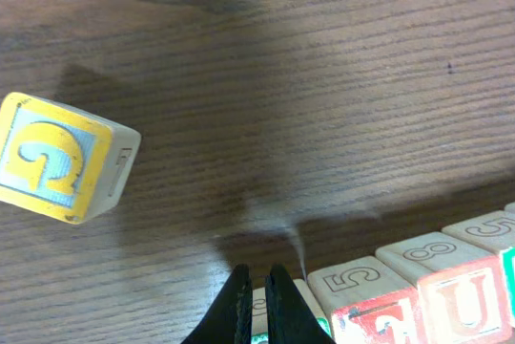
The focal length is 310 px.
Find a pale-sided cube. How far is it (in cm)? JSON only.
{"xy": [60, 152], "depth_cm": 8.6}
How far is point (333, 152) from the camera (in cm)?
12.4
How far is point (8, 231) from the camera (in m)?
0.114
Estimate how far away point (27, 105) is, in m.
0.083
